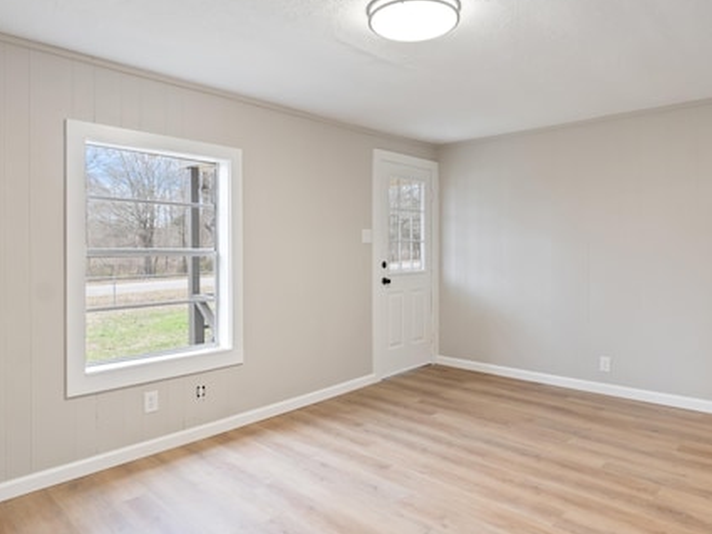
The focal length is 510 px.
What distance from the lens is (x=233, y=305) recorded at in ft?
12.4

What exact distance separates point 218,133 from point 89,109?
0.84m

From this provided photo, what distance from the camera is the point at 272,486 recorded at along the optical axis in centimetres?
285

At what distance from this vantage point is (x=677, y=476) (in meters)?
2.77

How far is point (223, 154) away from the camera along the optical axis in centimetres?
370

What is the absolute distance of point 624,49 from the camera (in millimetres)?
2787

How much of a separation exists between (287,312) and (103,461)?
160 cm

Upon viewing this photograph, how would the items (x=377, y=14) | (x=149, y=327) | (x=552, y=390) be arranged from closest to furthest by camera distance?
(x=377, y=14)
(x=149, y=327)
(x=552, y=390)

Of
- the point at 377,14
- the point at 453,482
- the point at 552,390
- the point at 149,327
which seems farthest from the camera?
the point at 552,390

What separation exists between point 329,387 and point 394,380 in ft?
2.55

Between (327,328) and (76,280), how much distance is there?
2.05 metres

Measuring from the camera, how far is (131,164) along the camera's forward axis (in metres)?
3.41

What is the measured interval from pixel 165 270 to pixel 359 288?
5.94 ft

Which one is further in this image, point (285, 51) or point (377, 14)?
point (285, 51)

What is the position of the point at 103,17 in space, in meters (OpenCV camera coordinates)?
(-1.23, -1.23, 2.54)

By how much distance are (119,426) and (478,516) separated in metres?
2.20

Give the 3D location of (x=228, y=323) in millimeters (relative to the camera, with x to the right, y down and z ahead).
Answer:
(-917, 411, 3787)

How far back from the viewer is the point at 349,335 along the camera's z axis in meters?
4.70

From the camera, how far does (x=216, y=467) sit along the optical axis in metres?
3.12

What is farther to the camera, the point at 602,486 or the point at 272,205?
the point at 272,205

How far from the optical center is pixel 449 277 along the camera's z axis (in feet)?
18.2

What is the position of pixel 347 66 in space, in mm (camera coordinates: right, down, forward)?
(-46, -1261, 3148)
